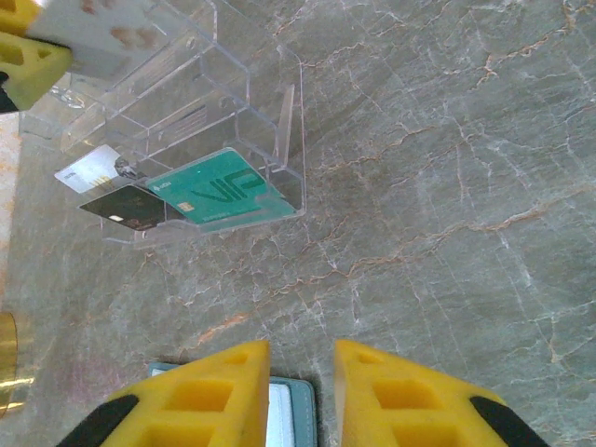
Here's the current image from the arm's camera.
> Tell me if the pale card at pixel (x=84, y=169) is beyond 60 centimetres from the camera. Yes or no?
No.
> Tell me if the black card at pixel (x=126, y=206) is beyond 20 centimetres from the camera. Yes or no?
Yes.
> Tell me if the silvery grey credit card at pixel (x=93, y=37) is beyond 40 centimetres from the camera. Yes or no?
No.
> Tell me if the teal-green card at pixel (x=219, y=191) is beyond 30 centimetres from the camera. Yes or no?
No.
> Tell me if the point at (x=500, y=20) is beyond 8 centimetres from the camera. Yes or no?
Yes.
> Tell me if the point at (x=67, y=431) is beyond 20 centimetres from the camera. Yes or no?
Yes.
